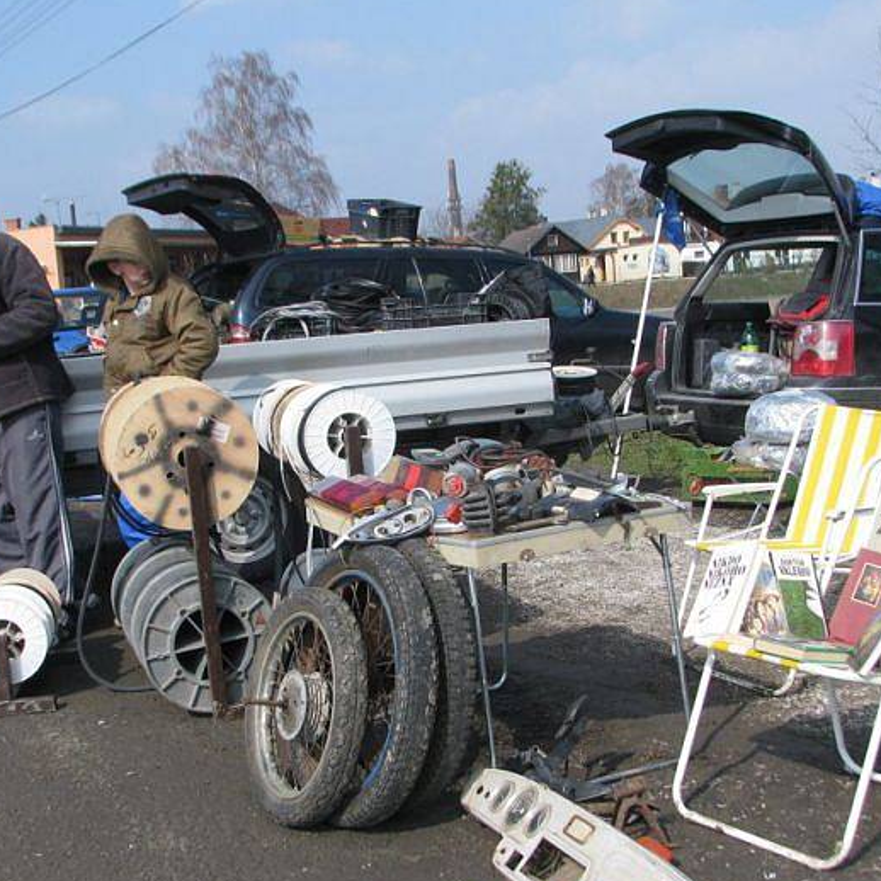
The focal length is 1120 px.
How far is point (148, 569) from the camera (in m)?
4.68
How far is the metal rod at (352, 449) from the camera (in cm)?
446.9
